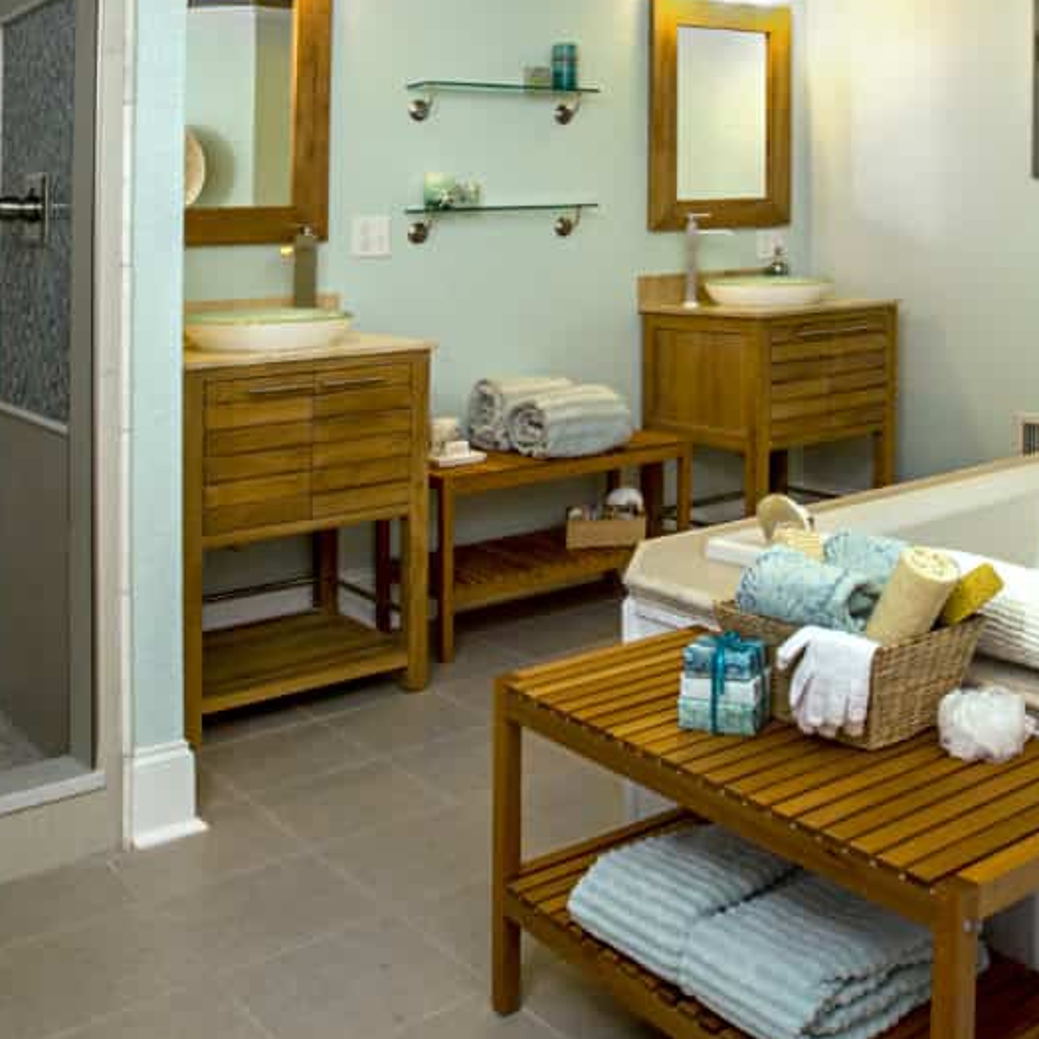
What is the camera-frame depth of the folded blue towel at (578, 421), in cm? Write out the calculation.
Edge pixels: (504, 426), (635, 415)
Actual span across the view ≈ 35.3 cm
Span in the image = sqrt((635 - 504)^2 + (426 - 415)^2) = 131 px
Focal length ≈ 1480 px
Distance from the camera = focal length * actual span / span in the image = 1480 * 35.3 / 131 = 398.8 cm
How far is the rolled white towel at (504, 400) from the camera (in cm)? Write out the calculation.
Edge pixels: (555, 376), (482, 450)
Actual span across the view ≈ 28.4 cm
Span in the image = sqrt((555 - 482)^2 + (450 - 376)^2) = 104 px
Distance from the camera = focal length * actual span / span in the image = 1480 * 28.4 / 104 = 404.2 cm
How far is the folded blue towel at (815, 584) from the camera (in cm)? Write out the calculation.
Edge pixels: (741, 573), (871, 610)
Actual span across the view ≈ 17.7 cm
Span in the image = sqrt((871 - 741)^2 + (610 - 573)^2) = 135 px
Distance from the camera = focal length * actual span / span in the image = 1480 * 17.7 / 135 = 194.0 cm
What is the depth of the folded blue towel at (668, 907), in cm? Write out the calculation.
Edge pixels: (568, 912), (792, 870)
Actual span across the view ≈ 29.3 cm
Span in the image = sqrt((792 - 568)^2 + (912 - 870)^2) = 228 px
Distance from the camera = focal length * actual span / span in the image = 1480 * 29.3 / 228 = 190.2 cm
